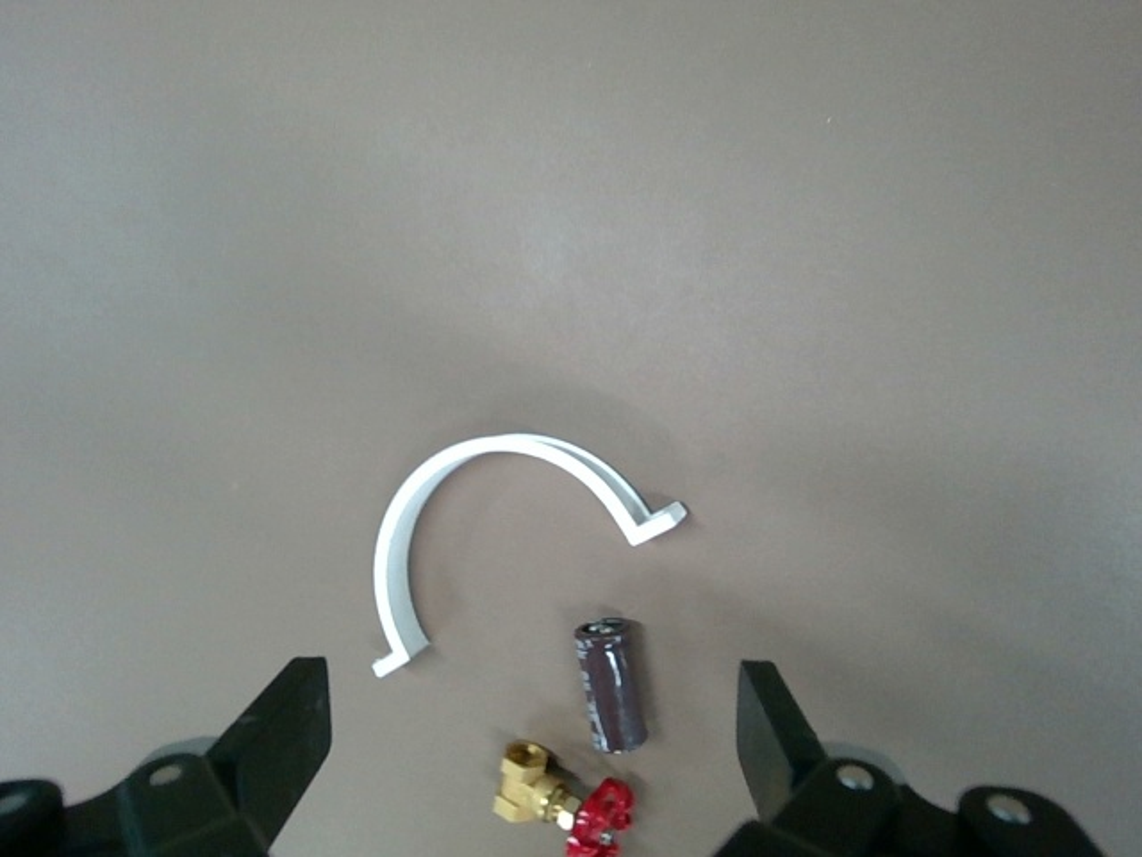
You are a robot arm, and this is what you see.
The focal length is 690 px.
Input: Trimming the image from the bottom edge upward, which of the dark brown cylindrical capacitor or the valve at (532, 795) stays visible longer?
1: the valve
2: the dark brown cylindrical capacitor
Output: 2
Input: Cutting away the image from the bottom up, is the valve gone before the dark brown cylindrical capacitor?
1: yes
2: no
Output: 1
